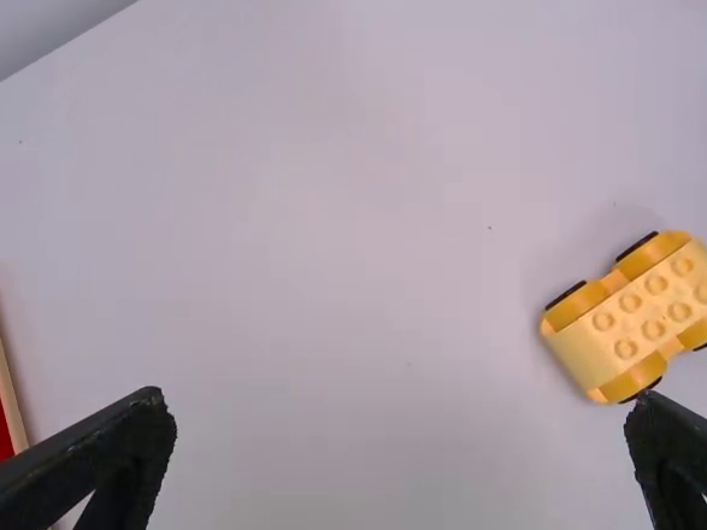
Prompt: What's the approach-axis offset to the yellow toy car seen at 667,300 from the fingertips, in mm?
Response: 120

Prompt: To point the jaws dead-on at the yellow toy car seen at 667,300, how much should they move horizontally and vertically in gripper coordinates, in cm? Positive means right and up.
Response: +13.1, -5.0

